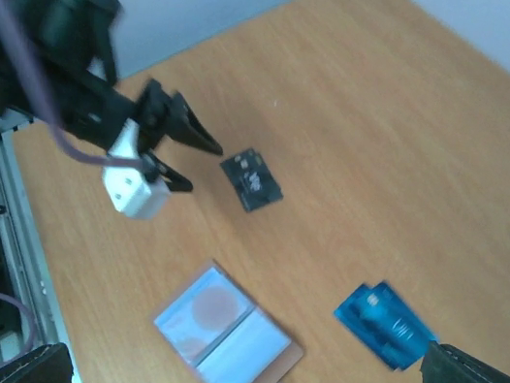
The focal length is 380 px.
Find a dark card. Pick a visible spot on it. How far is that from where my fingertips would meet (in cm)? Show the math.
Where the fingertips would meet: pixel (246, 365), depth ~ 9.5 cm
Dark card: pixel (247, 172), depth ~ 52.8 cm
Ahead = object depth - fingertip depth = 52.8 - 9.5 = 43.3 cm
Right of the fingertips ~ 0.5 cm
Down from the fingertips ~ -11.4 cm
Distance = sqrt(ahead**2 + right**2 + down**2) = sqrt(43.3**2 + 0.5**2 + (-11.4)**2) = 44.8 cm
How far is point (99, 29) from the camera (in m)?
0.296
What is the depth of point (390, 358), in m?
0.397
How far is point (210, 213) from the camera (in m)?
0.506
